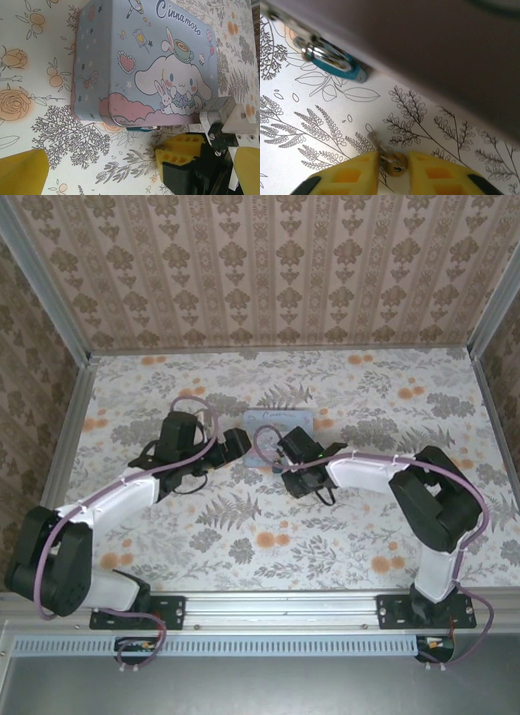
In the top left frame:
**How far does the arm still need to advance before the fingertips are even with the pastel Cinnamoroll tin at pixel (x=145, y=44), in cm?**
In the pointing direction, the distance still to close between the jaws and the pastel Cinnamoroll tin at pixel (x=145, y=44) is 9.5 cm.

